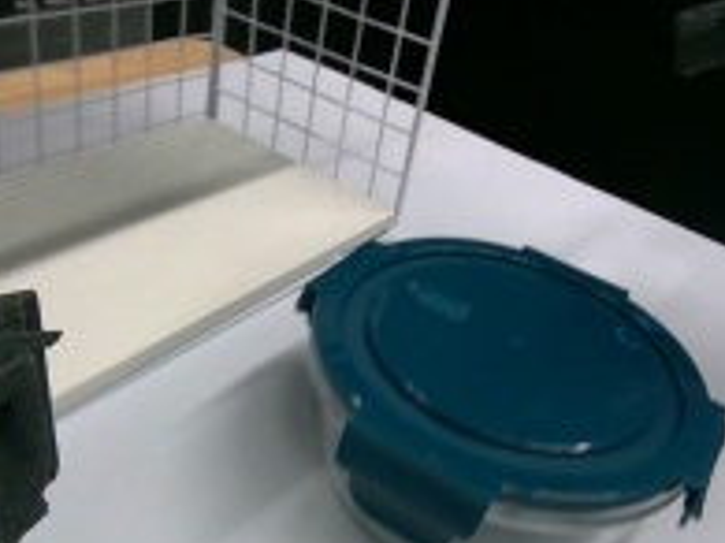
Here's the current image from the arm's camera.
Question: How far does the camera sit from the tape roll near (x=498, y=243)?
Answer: I can't answer that: there isn't a tape roll in the photo.

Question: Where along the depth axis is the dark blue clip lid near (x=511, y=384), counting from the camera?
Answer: About 272 mm

